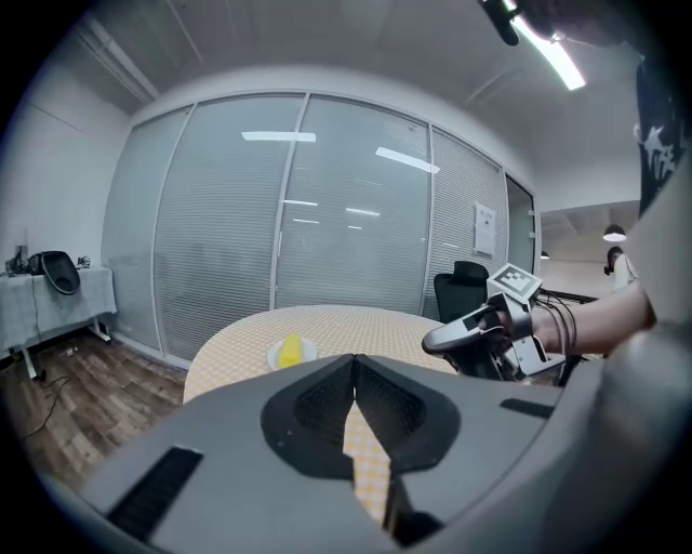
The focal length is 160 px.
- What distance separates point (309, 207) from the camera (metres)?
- approximately 1.023 m
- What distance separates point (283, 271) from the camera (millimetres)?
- approximately 1033 mm
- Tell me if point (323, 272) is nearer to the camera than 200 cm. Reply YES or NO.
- YES
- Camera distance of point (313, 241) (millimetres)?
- approximately 1049 mm
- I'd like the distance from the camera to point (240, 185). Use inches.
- approximately 36.0 in
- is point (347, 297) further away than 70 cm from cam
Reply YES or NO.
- YES
